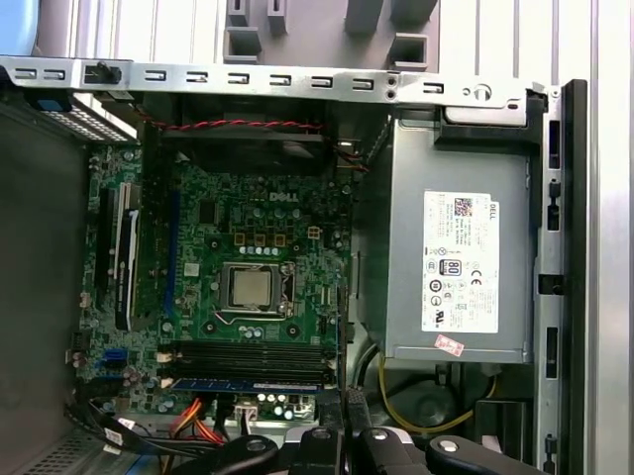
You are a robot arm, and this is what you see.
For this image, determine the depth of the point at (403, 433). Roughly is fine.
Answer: That's 4in.
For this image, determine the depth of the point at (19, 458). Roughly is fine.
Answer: That's 11in.
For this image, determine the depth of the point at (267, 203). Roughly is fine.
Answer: That's 14in.
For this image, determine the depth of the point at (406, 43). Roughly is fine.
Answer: That's 14in.
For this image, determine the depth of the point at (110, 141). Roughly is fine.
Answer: That's 14in.
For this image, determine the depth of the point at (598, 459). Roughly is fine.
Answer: That's 14in.
